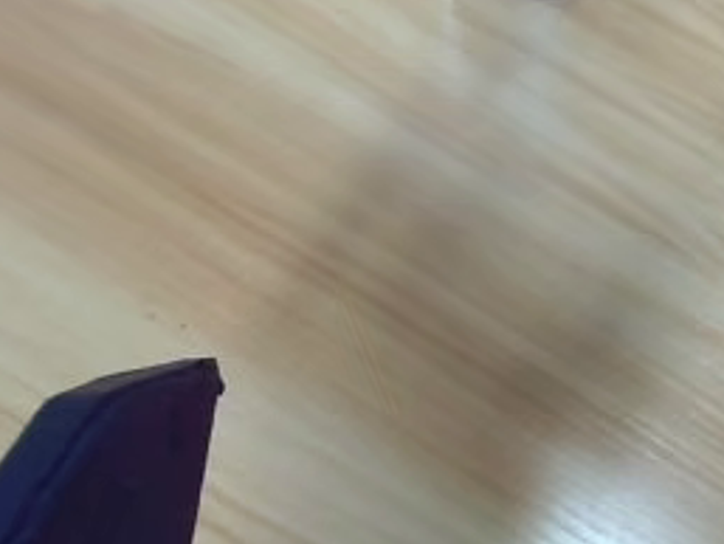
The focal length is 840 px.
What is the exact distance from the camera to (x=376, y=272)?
0.877 ft

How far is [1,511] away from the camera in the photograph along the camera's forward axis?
0.085 meters

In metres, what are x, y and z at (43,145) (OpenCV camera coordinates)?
(-0.095, -0.037, 0.291)

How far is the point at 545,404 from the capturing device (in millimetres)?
251

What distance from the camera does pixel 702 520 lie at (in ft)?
0.775

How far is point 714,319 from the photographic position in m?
0.247

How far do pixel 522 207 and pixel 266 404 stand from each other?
100mm

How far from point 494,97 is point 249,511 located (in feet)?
0.489

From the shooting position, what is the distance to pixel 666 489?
0.240 m

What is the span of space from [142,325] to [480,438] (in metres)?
0.109

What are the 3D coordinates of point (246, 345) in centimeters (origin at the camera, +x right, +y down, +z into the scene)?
(-3.5, 2.3, 26.9)

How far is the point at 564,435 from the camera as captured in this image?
24.8 centimetres

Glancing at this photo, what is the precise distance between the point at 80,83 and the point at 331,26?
0.079 metres

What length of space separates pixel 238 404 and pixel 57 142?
0.098 m

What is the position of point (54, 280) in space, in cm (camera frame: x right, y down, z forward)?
(-9.2, 0.4, 28.3)

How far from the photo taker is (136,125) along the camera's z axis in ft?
0.944

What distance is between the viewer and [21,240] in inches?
11.29
